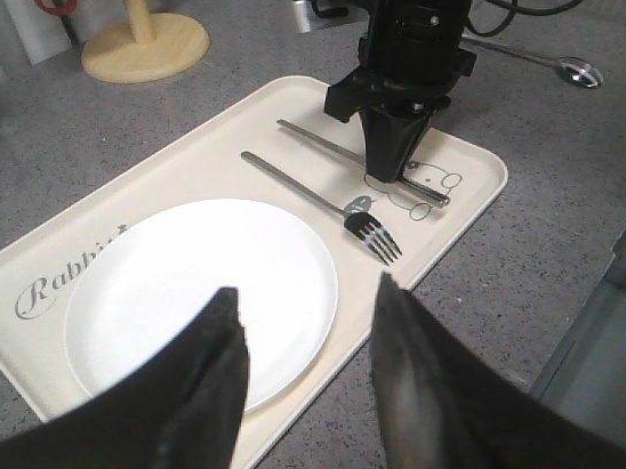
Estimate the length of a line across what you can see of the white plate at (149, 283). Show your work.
Physical size ≈ 18.0 cm
Opposite edges: (75, 288), (333, 313)
Size in the image = √((333 - 75)² + (313 - 288)²) = 259 px
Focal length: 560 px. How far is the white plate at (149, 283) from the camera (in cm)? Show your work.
Distance from the camera = focal length · physical size / size in the image = 560 · 18.0 / 259 = 38.9 cm
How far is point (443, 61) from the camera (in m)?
0.385
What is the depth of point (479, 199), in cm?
45.5
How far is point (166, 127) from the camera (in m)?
0.562
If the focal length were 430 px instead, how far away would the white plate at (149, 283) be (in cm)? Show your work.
Distance from the camera = focal length · physical size / size in the image = 430 · 18.0 / 259 = 29.9 cm
